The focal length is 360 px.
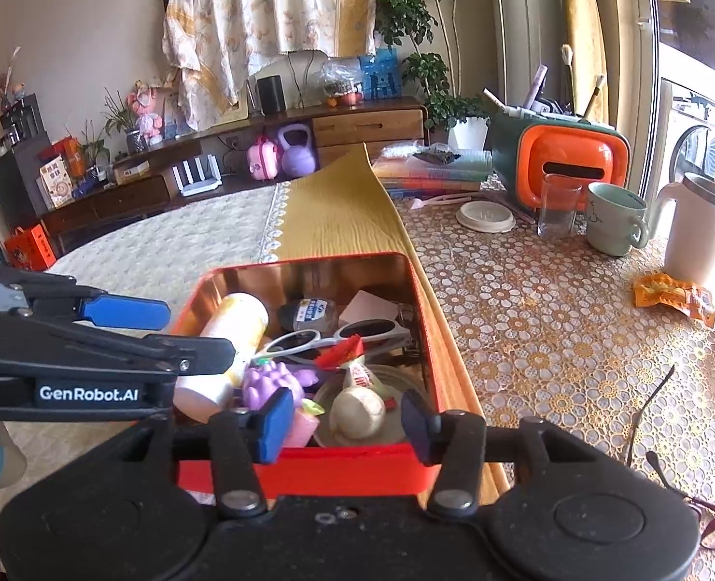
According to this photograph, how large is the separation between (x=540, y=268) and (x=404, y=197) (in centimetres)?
25.0

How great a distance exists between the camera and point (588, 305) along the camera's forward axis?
1.025 feet

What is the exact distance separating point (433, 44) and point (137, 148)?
1659 millimetres

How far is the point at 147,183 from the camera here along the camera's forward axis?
1666 mm

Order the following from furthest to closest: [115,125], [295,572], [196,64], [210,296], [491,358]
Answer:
[115,125]
[196,64]
[210,296]
[491,358]
[295,572]

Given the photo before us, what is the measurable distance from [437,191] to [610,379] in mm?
383

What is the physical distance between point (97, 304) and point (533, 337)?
1.066 feet

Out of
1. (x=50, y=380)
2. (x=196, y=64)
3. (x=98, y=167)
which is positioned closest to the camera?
(x=50, y=380)

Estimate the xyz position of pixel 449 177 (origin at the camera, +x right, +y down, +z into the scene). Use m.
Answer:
(0.141, -0.175, 0.522)

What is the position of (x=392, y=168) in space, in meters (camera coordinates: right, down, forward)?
(0.056, -0.195, 0.551)

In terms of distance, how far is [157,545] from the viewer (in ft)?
0.123

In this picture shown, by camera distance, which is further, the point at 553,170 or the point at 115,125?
the point at 115,125

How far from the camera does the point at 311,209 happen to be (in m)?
0.546

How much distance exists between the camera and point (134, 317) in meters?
0.176

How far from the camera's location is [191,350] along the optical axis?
0.144 metres

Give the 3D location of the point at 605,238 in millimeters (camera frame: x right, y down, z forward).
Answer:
(310, -69, 370)

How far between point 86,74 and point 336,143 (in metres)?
1.787

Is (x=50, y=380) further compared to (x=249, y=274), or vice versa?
(x=249, y=274)

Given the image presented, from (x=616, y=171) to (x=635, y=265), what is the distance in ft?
0.472

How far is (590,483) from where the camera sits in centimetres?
5.2

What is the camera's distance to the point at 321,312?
30.4 centimetres

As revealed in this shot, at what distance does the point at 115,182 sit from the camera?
168.4cm

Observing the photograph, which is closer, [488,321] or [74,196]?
[488,321]
